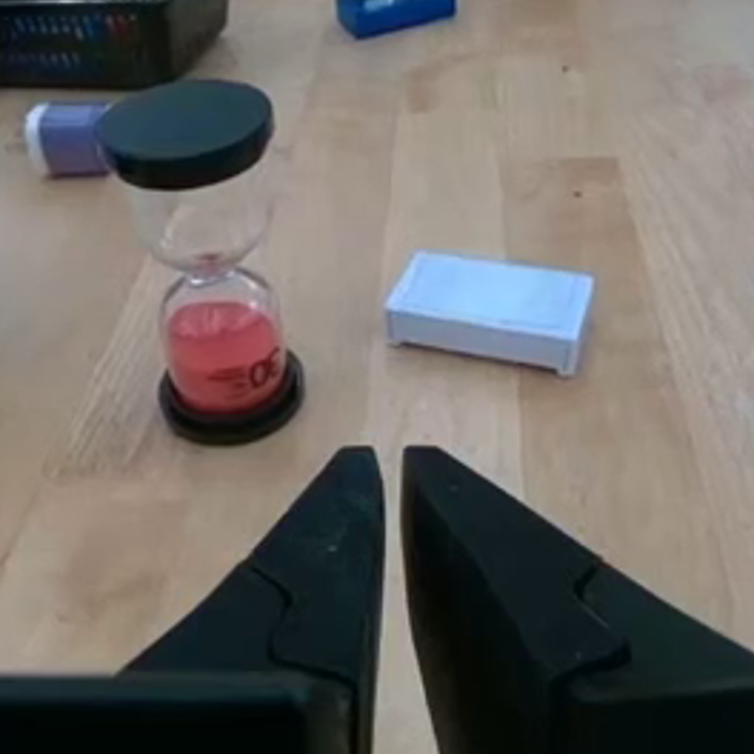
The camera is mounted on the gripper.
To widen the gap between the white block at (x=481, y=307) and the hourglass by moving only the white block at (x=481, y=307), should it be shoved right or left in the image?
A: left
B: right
B: right
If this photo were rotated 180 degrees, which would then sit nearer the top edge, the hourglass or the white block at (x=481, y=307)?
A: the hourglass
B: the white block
B: the white block
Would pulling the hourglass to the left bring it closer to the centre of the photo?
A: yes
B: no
B: no
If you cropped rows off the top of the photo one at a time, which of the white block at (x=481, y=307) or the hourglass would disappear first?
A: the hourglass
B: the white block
A: the hourglass
